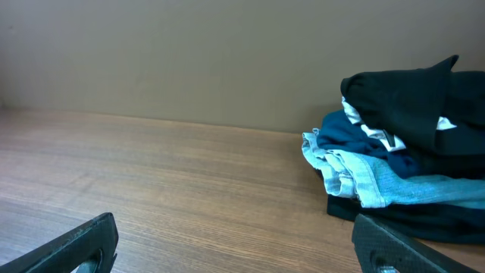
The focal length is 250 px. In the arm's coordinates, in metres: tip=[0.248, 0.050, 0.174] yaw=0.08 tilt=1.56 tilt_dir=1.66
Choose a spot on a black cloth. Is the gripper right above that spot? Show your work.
Black cloth: at (402, 98)
Spot straight below the gripper: below the picture
Offset right in the picture ≈ 0.235 m
Offset up in the picture ≈ 0.280 m
Picture right, in the arm's axes = (cos(yaw), sin(yaw)) = (cos(0.08), sin(0.08)) = (0.997, 0.080)
Picture up, in the arm's axes = (-sin(yaw), cos(yaw)) = (-0.080, 0.997)
Move = offset right × picture right + offset up × picture up = 0.235 × (0.997, 0.080) + 0.280 × (-0.080, 0.997) = (0.212, 0.298) m
Target = tip + move = (0.248, 0.050) + (0.212, 0.298) = (0.460, 0.348) m
Distance to move = √(0.212² + 0.298²) = 0.366 m
Lined up (within 0.02 m)? 0.366 ≥ 0.02, so no
